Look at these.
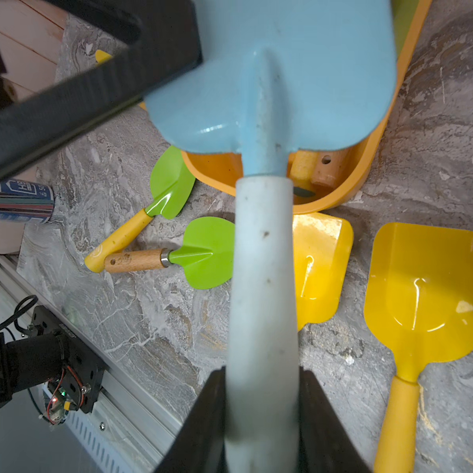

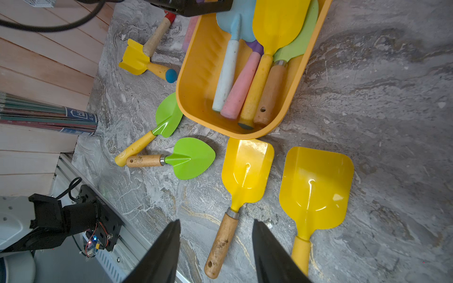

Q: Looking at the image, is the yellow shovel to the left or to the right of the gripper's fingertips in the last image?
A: Right
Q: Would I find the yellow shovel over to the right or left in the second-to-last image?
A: Right
